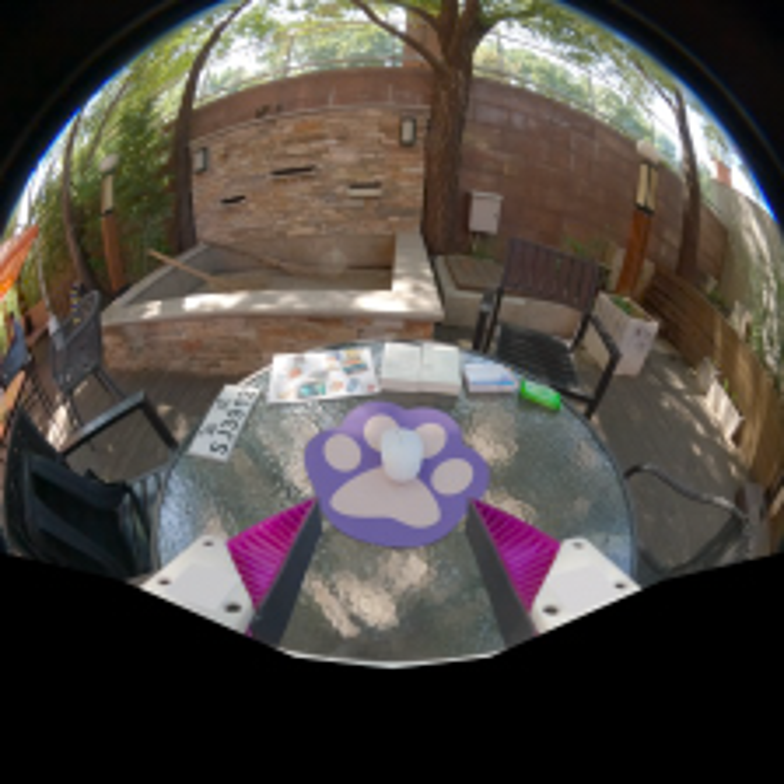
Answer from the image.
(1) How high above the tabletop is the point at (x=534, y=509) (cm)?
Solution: 0.0 cm
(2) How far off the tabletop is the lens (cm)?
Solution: 38.6 cm
